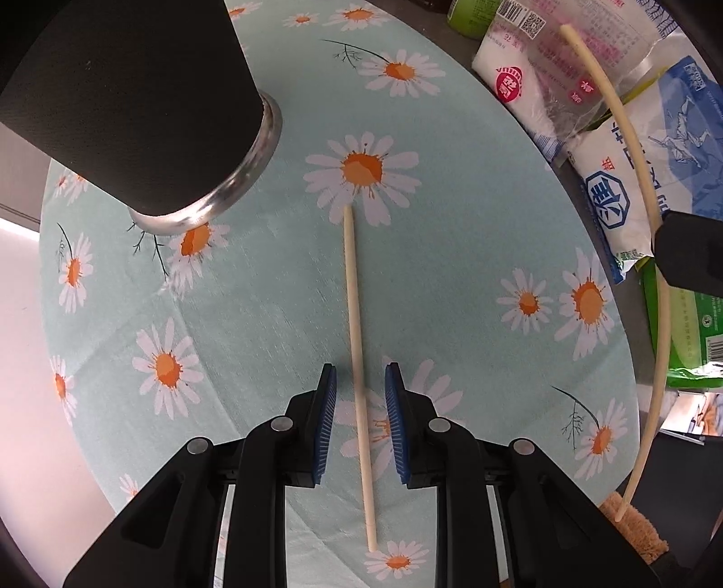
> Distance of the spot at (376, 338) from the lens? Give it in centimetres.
13.1cm.
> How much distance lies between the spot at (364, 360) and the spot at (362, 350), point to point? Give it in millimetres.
5mm.
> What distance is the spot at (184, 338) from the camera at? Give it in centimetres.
12.8cm.
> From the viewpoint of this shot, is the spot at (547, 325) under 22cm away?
Yes.
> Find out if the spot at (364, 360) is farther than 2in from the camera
Yes.
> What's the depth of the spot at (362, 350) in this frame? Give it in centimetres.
13.0cm.
